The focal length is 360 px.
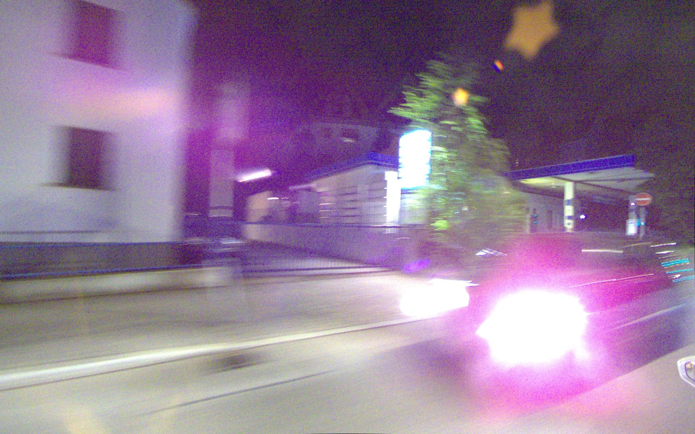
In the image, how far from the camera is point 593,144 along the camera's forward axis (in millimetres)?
43988

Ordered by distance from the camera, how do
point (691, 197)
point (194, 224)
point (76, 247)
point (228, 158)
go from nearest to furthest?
point (76, 247) < point (194, 224) < point (691, 197) < point (228, 158)

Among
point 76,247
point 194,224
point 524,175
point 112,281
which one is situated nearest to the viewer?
point 112,281

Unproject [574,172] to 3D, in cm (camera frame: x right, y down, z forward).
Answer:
(1709, -344, 2717)

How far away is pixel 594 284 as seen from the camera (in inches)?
146

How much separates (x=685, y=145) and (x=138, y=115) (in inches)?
1053

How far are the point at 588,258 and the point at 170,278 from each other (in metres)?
7.83

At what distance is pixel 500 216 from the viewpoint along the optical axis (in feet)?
36.6

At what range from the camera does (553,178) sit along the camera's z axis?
30661 millimetres

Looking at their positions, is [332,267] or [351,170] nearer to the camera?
[332,267]

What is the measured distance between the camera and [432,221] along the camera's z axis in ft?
37.6

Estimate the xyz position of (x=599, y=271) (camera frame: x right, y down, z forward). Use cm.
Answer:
(274, 55, 392)

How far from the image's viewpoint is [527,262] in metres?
4.38

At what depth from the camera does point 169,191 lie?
9.80 m

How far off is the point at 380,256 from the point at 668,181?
60.5 ft

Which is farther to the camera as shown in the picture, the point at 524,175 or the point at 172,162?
the point at 524,175

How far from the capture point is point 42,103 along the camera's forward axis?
27.7 feet

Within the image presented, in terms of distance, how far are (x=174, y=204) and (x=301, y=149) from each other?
2189cm

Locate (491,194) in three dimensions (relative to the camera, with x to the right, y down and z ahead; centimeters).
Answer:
(474, -83, 1198)

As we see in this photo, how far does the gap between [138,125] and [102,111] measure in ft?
2.65

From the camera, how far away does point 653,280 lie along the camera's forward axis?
412 centimetres

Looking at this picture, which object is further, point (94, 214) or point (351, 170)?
point (351, 170)

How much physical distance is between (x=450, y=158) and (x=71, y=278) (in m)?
9.18
